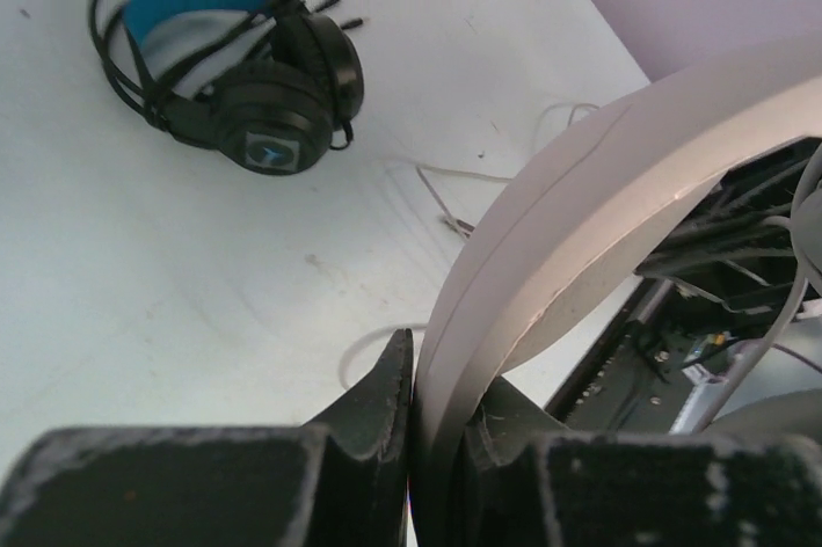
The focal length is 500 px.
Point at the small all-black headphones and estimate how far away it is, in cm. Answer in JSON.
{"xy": [266, 115], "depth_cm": 38.0}
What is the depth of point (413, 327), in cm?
48.5
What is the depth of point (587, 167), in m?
0.08
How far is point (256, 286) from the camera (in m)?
0.43
